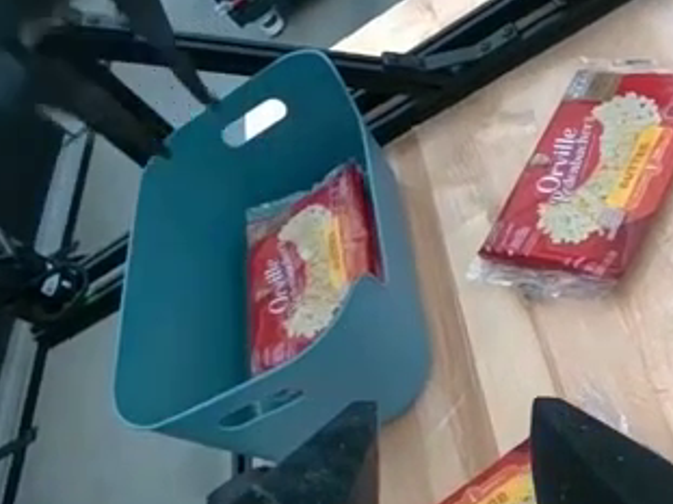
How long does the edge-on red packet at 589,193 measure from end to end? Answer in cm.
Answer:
The physical length of the edge-on red packet at 589,193 comes to roughly 16.8 centimetres.
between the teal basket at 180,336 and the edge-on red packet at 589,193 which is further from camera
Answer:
Comparing how far the teal basket at 180,336 and the edge-on red packet at 589,193 are from the camera, the farther is the teal basket.
